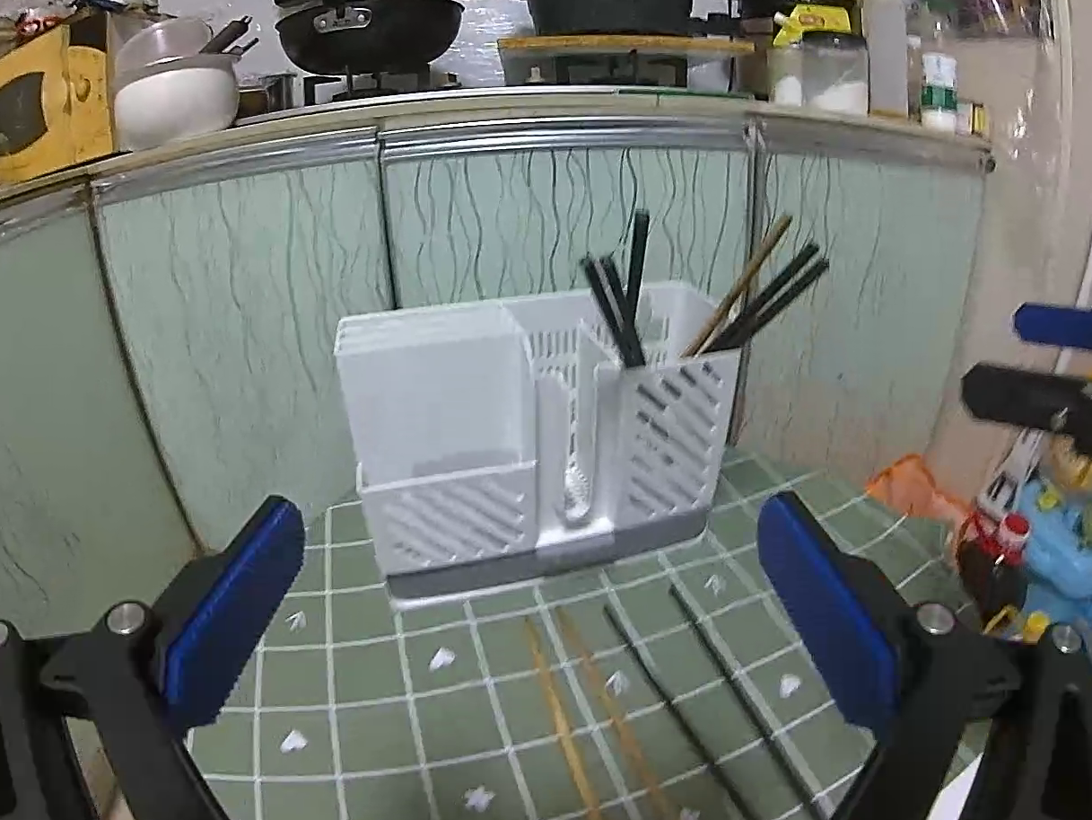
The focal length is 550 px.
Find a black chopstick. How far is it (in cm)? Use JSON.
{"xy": [749, 710], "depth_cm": 25.3}
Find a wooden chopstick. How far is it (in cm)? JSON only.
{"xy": [734, 293], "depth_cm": 32.5}
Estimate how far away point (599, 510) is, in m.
0.353
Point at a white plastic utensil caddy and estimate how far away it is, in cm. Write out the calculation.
Pixel: (510, 446)
Opposite edges: (359, 463), (732, 400)
Apparent size = √((732 − 359)² + (463 − 400)²) = 378 px
Real size ≈ 23.7 cm
Distance from the camera = focal length × real size ÷ apparent size = 550 × 23.7 ÷ 378 = 34.5 cm
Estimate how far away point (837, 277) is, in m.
0.659
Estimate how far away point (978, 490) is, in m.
0.667
